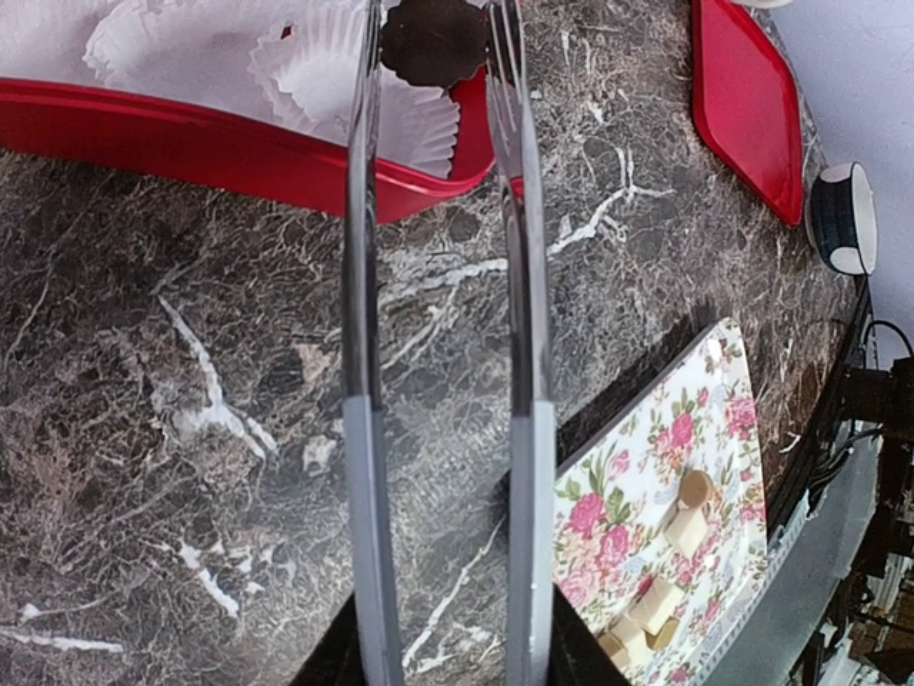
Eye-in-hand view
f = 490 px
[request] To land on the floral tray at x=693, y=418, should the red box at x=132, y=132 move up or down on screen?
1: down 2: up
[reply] 1: down
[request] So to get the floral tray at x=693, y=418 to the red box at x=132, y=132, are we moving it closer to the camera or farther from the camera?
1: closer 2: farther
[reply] 1: closer
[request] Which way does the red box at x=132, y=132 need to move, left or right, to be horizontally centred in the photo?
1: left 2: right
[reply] 2: right
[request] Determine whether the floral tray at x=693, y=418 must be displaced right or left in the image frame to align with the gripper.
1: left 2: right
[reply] 1: left
